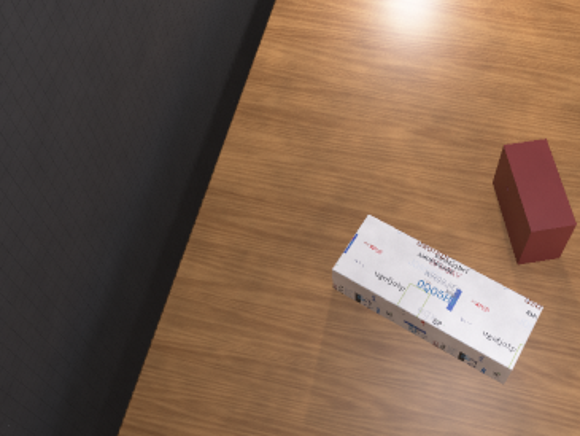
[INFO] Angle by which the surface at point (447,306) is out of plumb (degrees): 90
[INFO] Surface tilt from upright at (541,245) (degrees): 0
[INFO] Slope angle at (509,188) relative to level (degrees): 89
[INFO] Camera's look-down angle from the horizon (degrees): 63
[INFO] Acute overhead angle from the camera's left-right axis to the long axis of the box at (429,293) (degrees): 33
